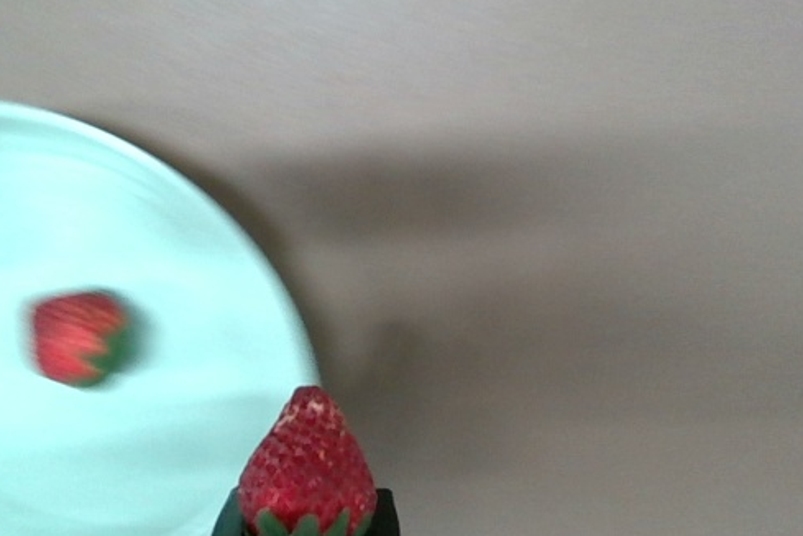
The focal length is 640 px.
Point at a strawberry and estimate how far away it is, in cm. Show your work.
Location: (306, 495)
Opposite edges: (239, 500), (366, 460)
Size in the image = sqrt((366 - 239)^2 + (500 - 460)^2) = 133 px
Real size: about 2.8 cm
Distance from the camera = focal length * real size / size in the image = 640 * 2.8 / 133 = 13.5 cm
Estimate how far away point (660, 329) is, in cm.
22.0
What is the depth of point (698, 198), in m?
0.21
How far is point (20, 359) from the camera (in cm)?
22.9
